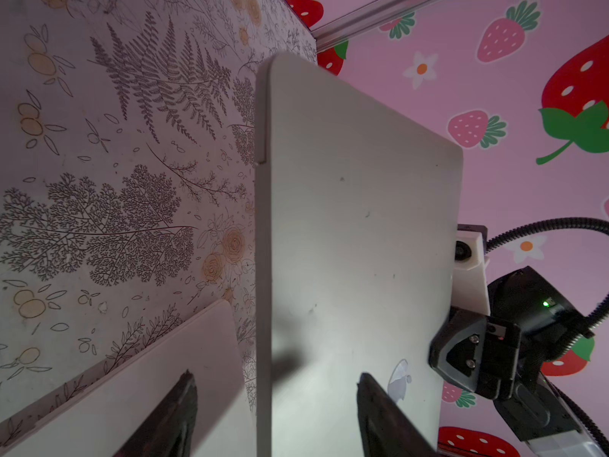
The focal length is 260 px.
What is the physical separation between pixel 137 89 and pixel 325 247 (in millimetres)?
195

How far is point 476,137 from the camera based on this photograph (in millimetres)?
555

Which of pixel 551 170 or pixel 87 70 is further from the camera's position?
pixel 551 170

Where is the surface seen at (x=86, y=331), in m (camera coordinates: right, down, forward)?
(-0.139, 0.061, 0.150)

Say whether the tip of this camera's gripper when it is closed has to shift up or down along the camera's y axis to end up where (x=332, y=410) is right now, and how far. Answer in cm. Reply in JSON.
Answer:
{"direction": "down", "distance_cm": 2.2}

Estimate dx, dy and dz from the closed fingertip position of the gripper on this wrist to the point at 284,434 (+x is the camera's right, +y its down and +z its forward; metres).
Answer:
(0.001, 0.016, -0.006)

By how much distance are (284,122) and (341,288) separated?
0.07 metres

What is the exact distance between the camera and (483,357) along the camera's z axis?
0.24 m

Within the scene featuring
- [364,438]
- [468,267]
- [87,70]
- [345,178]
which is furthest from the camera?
[468,267]

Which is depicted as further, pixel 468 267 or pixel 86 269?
pixel 468 267

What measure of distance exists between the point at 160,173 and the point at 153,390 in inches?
6.32

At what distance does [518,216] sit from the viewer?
0.55m

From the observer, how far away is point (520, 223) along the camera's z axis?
550 millimetres

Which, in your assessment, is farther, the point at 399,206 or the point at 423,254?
the point at 423,254

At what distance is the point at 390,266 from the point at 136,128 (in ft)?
0.66

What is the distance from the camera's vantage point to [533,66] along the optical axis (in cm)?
50.6

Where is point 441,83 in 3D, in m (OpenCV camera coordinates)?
(0.281, -0.281, 0.562)

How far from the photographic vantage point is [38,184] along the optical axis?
13.3 cm

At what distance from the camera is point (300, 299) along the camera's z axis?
91 mm

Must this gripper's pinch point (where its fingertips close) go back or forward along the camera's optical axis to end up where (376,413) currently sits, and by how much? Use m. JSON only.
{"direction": "back", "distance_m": 0.019}

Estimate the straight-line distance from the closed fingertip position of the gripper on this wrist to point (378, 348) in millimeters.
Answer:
70

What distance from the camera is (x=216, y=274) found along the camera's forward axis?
0.828ft

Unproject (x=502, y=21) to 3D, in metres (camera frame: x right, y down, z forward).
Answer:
(0.364, -0.358, 0.514)

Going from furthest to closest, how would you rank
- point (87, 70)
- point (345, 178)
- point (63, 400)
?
point (87, 70), point (63, 400), point (345, 178)

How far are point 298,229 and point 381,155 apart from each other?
0.07 m

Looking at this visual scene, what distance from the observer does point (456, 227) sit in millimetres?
223

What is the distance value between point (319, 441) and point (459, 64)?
2.175 ft
